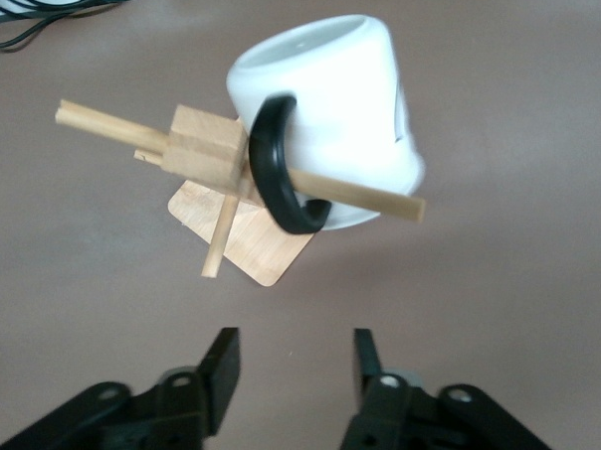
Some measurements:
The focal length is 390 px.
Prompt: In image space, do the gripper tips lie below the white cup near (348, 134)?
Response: yes

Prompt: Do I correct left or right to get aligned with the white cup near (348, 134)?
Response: right

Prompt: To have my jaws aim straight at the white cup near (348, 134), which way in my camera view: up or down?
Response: up

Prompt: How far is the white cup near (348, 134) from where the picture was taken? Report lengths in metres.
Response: 0.159

